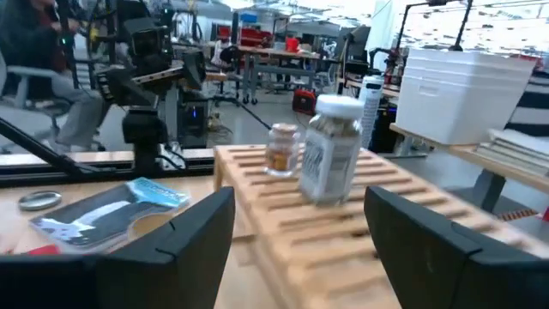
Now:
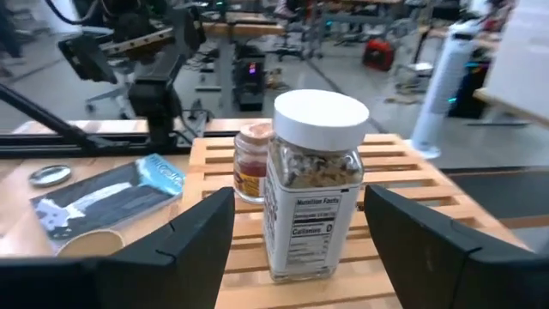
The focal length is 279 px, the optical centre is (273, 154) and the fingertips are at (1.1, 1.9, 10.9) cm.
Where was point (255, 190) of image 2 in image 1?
[284, 165]
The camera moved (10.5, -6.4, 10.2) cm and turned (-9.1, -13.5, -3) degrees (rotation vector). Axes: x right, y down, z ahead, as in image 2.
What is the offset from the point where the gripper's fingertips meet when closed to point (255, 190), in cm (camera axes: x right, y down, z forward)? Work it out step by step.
In image 1: (284, 165)
Lens distortion: small
Corrected for the turn = (284, 165) rotated by (9.1, 13.5, 3) degrees = (353, 122)
Shift in x = 353 - 255 = 98 px
Pixels from centre = 353 - 273 = 80 px
Depth = (focal length * move right - pixels from centre * move ahead) / shift = (279 * 10.5 - 80 * 10.2) / 98 = (2929.5 - 816) / 98 = 2113.5 / 98 = 21.6 cm
Right of the camera = (x - centre x) * depth / focal length = (255 - 273) * 21.6 / 279 = -1.4 cm
Down from the camera = (y - centre y) * depth / focal length = (190 - 154) * 21.6 / 279 = 2.8 cm
Offset = (right, down, depth) - fingertips = (-1.4, 2.8, 21.6) - (1.1, 1.9, 10.9) = (-2.5, 0.9, 10.7) cm
Would the fingertips close on that exact spot? no
